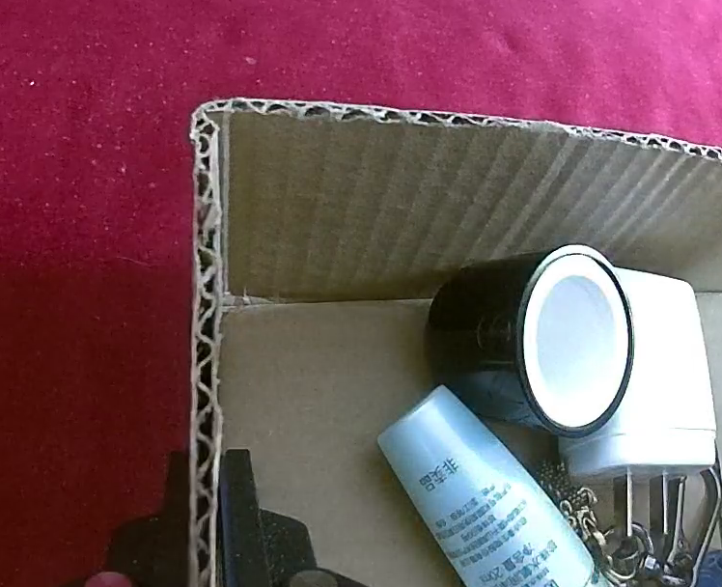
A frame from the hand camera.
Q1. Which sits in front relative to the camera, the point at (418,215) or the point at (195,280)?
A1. The point at (195,280)

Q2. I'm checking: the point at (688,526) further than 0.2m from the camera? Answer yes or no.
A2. No

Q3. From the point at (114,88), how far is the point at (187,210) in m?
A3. Around 0.054m

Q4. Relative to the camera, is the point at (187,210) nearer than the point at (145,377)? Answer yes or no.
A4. No

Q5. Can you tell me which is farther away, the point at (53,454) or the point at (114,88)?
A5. The point at (114,88)

